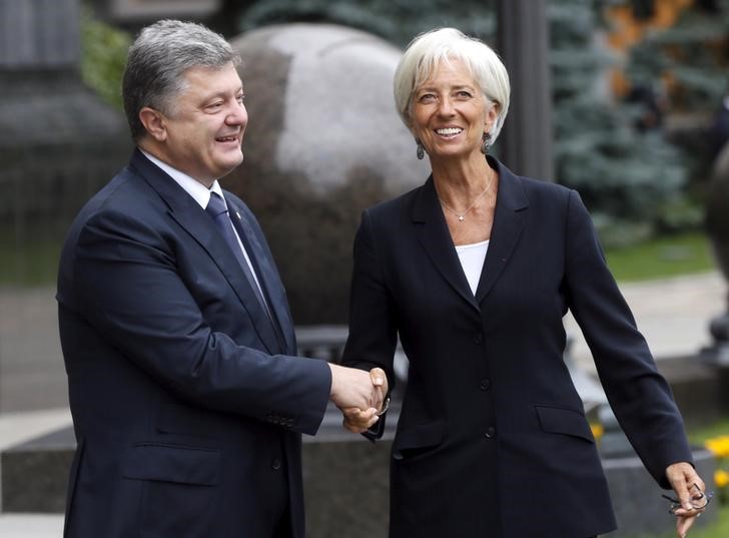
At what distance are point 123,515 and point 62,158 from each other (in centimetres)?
1805

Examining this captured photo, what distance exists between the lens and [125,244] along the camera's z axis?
261 inches

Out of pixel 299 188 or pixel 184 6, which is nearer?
pixel 299 188

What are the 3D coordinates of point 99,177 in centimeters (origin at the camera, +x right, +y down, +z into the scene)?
(-219, -76, 2520)

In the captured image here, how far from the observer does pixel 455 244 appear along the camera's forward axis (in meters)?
7.29

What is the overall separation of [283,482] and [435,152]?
0.86m

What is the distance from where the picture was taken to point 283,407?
676cm

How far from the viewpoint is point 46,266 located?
24047 mm

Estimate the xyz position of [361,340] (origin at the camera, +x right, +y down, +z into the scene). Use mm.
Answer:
(-6, 175, 7469)

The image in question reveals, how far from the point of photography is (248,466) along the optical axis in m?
6.94

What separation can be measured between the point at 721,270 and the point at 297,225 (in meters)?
6.63

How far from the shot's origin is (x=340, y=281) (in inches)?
491

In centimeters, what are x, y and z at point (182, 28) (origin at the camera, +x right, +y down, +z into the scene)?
(-41, -54, 686)

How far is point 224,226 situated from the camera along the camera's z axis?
23.3 ft

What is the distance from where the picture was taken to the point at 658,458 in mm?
7195

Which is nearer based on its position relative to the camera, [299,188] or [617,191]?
[299,188]

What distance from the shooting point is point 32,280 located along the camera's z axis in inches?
938

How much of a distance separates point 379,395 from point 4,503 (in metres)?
5.11

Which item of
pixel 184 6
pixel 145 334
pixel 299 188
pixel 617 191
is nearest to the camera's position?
pixel 145 334

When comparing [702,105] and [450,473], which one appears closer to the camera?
[450,473]

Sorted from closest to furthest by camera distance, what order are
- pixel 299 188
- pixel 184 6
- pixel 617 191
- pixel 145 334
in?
pixel 145 334 < pixel 299 188 < pixel 617 191 < pixel 184 6

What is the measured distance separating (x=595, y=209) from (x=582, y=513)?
3190cm

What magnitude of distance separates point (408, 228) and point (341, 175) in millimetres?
4957
